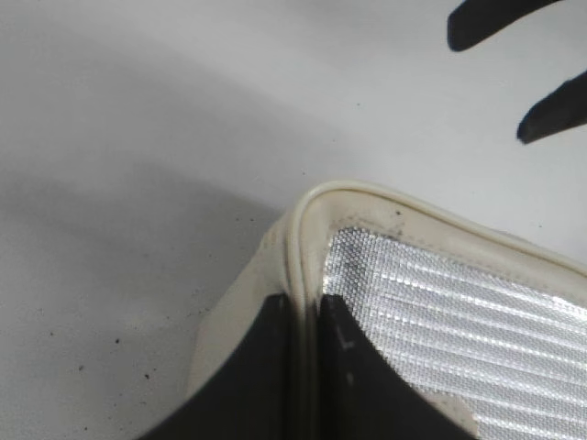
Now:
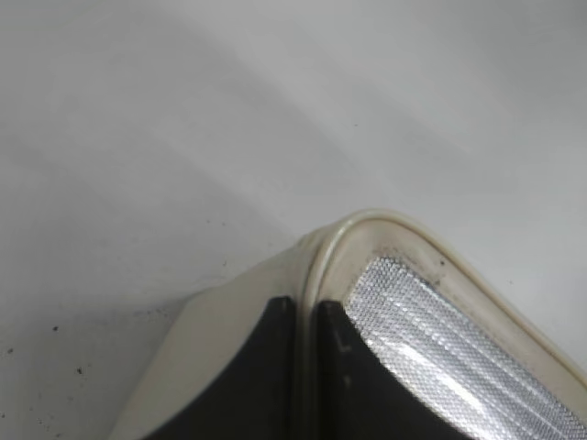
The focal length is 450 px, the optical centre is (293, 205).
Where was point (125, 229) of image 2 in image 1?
[161, 237]
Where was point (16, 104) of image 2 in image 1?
[44, 144]
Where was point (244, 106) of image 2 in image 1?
[246, 106]
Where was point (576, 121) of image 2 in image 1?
[568, 58]
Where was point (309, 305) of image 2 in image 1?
moved
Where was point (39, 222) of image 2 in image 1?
[85, 244]
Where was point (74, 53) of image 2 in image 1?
[85, 89]
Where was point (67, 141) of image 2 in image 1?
[94, 168]
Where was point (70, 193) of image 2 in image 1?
[106, 214]
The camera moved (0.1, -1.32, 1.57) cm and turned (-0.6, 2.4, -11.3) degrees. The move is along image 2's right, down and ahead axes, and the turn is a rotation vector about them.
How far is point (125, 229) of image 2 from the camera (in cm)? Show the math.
Same point in image 1: (161, 237)
Lens distortion: small
Without the rotation = (161, 237) rotated by (0.6, -2.4, 11.3) degrees = (137, 204)
Parallax in y = 204 - 229 = -25 px
Pixels from centre = 204 - 205 = -1 px
Depth = (focal length · move down - pixels from centre · move ahead) / parallax = (450 · (-1.32) - (-1) · 1.57) / (-25) = (-594 - (-1.57)) / (-25) = -592.43 / (-25) = 23.7 cm
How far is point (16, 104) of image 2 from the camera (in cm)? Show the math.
Same point in image 1: (44, 144)
Lens distortion: small
Without the rotation = (44, 144) rotated by (0.6, -2.4, 11.3) degrees = (36, 87)
Parallax in x = 36 - 16 = 20 px
Pixels from centre = 36 - 293 = -257 px
Depth = (focal length · move right - pixels from centre · move ahead) / parallax = (450 · 0.1 - (-257) · 1.57) / 20 = (45 - (-403.49)) / 20 = 448.49 / 20 = 22.4 cm
